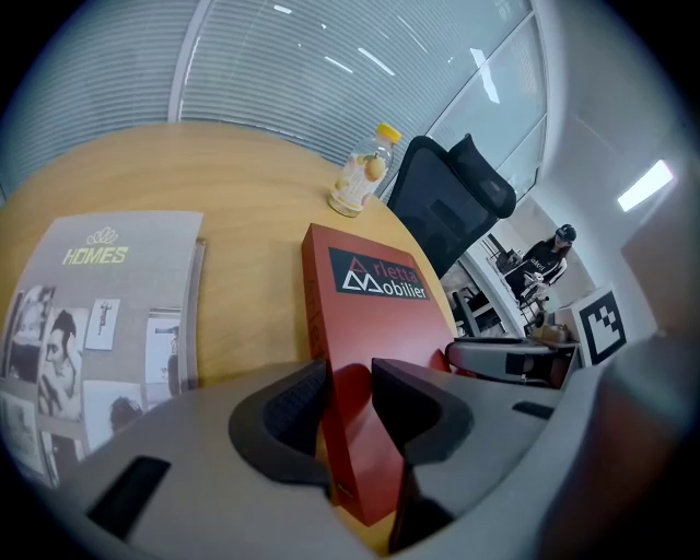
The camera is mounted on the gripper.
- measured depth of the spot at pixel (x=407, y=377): 7.0 cm.
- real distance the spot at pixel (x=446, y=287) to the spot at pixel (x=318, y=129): 235.7 cm.
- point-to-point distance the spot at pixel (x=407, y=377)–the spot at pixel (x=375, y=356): 4.8 cm.
